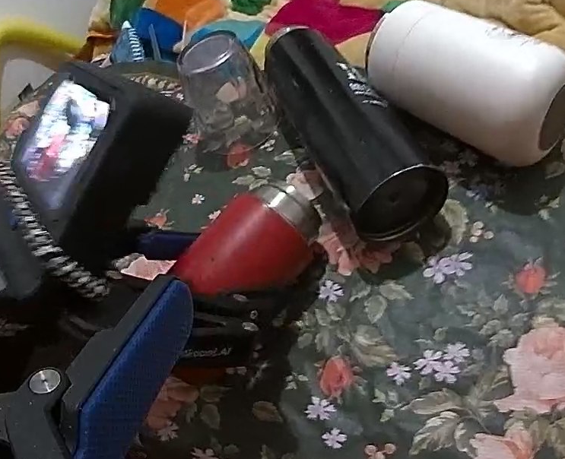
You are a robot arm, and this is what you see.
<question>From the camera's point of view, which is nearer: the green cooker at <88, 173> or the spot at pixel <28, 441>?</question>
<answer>No green cooker in view.</answer>
<question>how far away is the spot at pixel <371, 288> from the camera in this shot
Don't use digits.</question>
<answer>Two hundred seventy-six millimetres.</answer>
<question>Which is at less depth: the white flask at <471, 82> or the spot at pixel <252, 49>?</question>
<answer>The white flask at <471, 82>.</answer>
